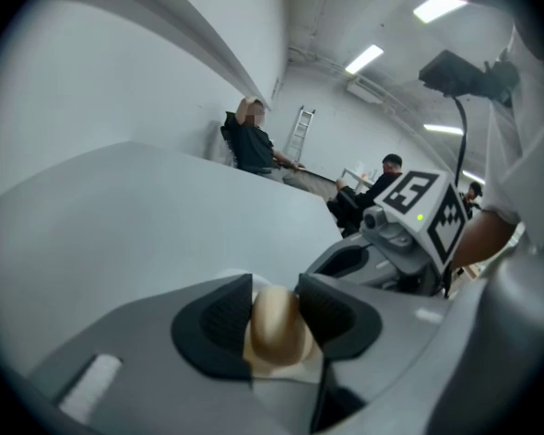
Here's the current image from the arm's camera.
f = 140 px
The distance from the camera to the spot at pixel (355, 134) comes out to 319.9 cm.
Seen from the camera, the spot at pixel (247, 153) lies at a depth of 101.6 cm.
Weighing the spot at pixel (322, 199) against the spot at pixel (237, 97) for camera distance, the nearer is the spot at pixel (322, 199).
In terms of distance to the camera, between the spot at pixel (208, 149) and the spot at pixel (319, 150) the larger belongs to the spot at pixel (319, 150).
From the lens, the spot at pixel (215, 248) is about 20.9 cm away.
